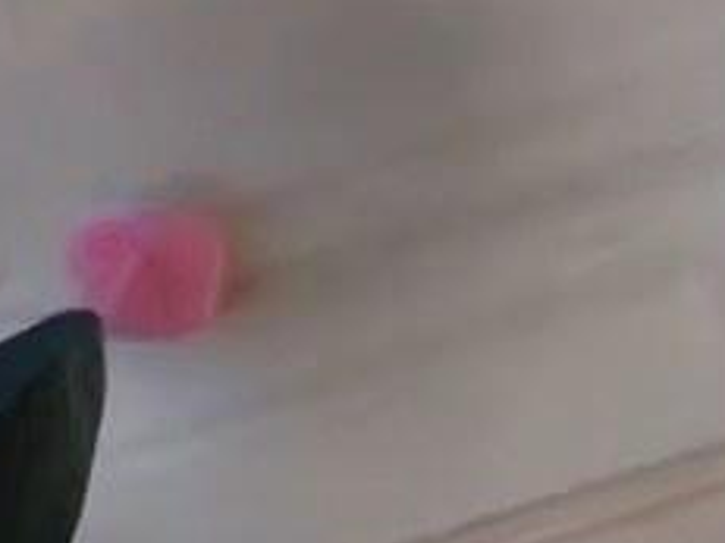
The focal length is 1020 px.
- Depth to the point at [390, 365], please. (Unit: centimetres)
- ~20.8 centimetres.
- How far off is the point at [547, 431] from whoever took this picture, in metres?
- ~0.209 metres.
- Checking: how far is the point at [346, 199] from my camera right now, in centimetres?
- ~20.5 centimetres.
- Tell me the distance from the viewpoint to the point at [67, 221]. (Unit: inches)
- ~8.1 inches.
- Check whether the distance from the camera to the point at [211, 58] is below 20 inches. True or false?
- True.
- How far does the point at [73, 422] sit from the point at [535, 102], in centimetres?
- ~13.1 centimetres.
